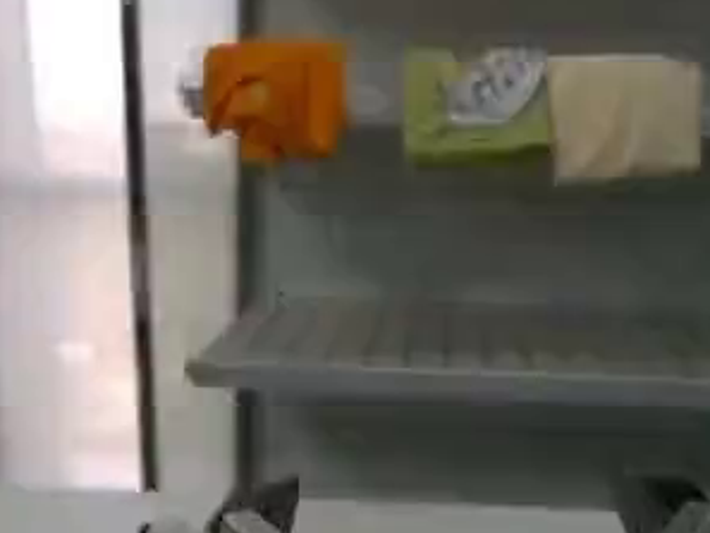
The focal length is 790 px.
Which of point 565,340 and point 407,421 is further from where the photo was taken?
point 407,421

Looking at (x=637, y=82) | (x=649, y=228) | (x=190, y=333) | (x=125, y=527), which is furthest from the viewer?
(x=649, y=228)

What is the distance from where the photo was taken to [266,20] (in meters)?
1.454

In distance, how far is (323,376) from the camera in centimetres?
108.7

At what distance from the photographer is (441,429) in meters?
1.447

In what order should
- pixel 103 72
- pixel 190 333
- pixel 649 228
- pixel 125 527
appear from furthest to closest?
pixel 103 72 > pixel 649 228 > pixel 190 333 > pixel 125 527

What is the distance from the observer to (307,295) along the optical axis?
1.481m

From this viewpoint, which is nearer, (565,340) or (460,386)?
(460,386)

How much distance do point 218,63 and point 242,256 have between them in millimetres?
461

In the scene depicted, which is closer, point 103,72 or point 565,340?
point 565,340

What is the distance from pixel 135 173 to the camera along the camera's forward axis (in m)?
0.976

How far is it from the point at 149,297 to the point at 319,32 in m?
0.660

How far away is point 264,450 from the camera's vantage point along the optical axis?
150.1 centimetres

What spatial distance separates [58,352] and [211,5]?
2.701 ft

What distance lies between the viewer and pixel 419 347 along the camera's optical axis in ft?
3.900

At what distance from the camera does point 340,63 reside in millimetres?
1048

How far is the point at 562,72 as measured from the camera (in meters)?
1.005

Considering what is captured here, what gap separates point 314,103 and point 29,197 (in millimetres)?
993

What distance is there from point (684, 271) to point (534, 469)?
0.455 m

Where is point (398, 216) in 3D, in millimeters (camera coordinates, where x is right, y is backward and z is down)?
(80, -1430, -88)

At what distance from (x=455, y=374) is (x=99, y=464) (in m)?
1.111

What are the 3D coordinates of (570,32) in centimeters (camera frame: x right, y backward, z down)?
(37.6, -137.4, -40.6)

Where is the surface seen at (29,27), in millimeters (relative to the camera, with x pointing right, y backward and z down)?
(-662, -1741, -486)
